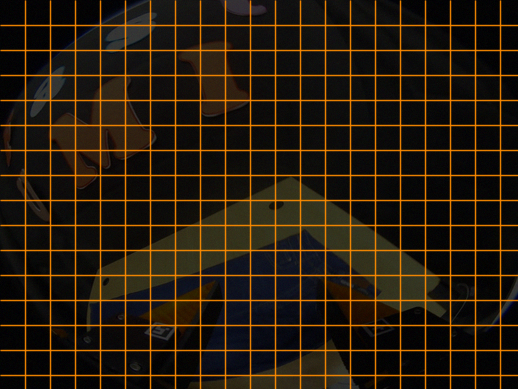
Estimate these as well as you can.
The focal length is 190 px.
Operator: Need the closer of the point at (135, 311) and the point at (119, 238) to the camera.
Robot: the point at (135, 311)
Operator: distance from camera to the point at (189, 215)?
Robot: around 67.4cm
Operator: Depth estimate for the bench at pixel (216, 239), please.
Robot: around 57.9cm
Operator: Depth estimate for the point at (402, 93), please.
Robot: around 41.1cm
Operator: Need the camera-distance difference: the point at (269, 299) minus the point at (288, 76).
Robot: around -18.8cm
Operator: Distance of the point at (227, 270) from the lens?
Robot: around 43.8cm
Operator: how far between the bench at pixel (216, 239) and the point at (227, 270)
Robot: around 16.2cm
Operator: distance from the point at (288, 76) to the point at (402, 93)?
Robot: around 41.0cm
